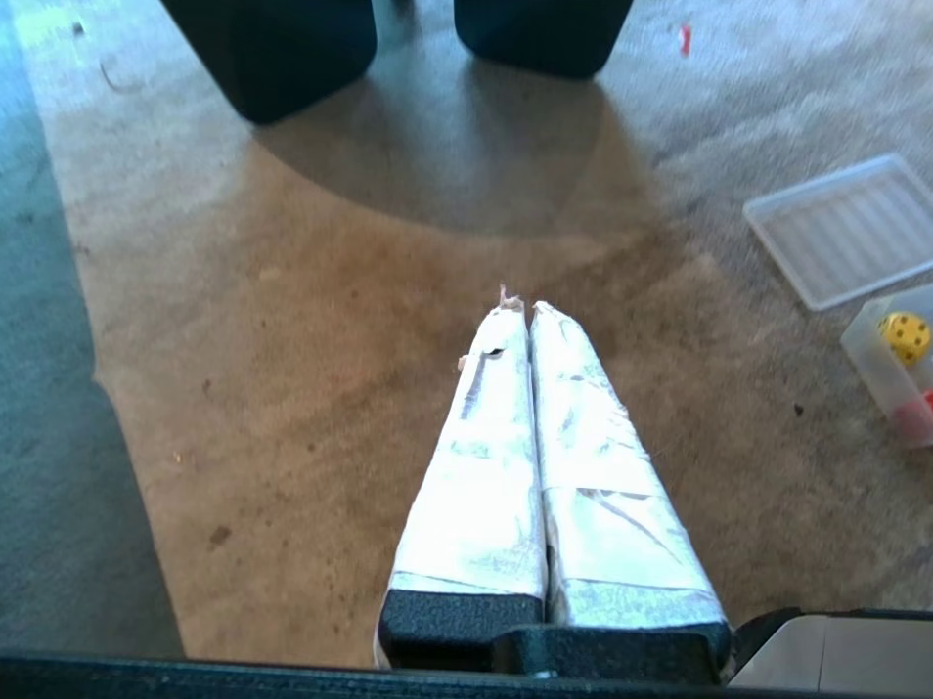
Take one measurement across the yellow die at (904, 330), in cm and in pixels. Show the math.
True size: about 6.0 cm
Opposite edges: (892, 313), (922, 355)
Apparent size = sqrt((922 - 892)^2 + (355 - 313)^2) = 52 px
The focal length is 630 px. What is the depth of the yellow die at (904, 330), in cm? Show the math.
Distance = focal length * true size / apparent size = 630 * 6.0 / 52 = 72.7 cm
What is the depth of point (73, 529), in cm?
73.0
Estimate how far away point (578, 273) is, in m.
0.86
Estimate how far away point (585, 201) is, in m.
0.92
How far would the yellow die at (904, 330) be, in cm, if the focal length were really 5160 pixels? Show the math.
Distance = focal length * true size / apparent size = 5160 * 6.0 / 52 = 595.4 cm
